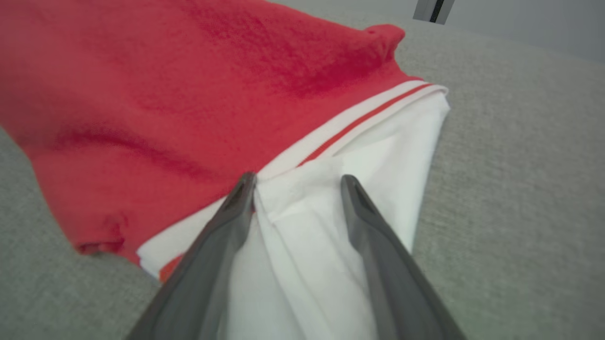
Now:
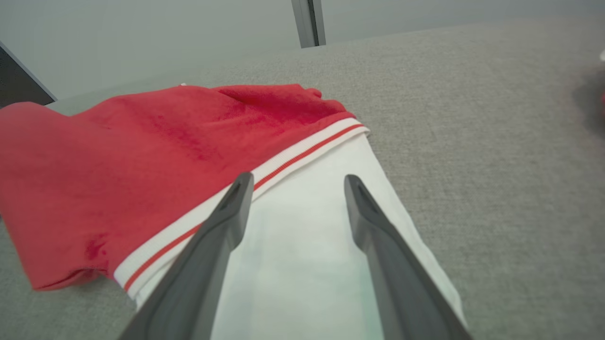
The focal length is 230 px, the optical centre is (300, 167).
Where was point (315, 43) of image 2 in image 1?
[431, 20]
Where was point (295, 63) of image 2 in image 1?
[460, 46]
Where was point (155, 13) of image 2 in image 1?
out of view
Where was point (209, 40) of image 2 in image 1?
out of view
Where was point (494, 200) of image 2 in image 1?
out of view
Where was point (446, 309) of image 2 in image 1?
on the gripper
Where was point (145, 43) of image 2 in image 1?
out of view
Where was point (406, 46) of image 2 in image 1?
out of view
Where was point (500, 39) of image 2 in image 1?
out of view
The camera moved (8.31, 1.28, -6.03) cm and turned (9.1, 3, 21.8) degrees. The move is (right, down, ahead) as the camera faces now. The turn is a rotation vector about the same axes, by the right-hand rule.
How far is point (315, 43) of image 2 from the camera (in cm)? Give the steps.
Same point in image 1: (431, 20)
Lens distortion: small
Corrected for the turn = (431, 20) rotated by (-9.1, -3, -21.8) degrees = (355, 38)
Shift in x = 355 - 315 = 40 px
Pixels from centre = 355 - 300 = 55 px
Depth = (focal length * move right - pixels from centre * move ahead) / shift = (230 * 8.31 - 55 * (-6.03)) / 40 = (1911.3 - (-331.65)) / 40 = 2242.95 / 40 = 56.1 cm
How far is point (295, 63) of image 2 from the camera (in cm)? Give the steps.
Same point in image 1: (460, 46)
Lens distortion: small
Corrected for the turn = (460, 46) rotated by (-9.1, -3, -21.8) degrees = (388, 49)
Shift in x = 388 - 295 = 93 px
Pixels from centre = 388 - 300 = 88 px
Depth = (focal length * move right - pixels from centre * move ahead) / shift = (230 * 8.31 - 88 * (-6.03)) / 93 = (1911.3 - (-530.64)) / 93 = 2441.94 / 93 = 26.3 cm
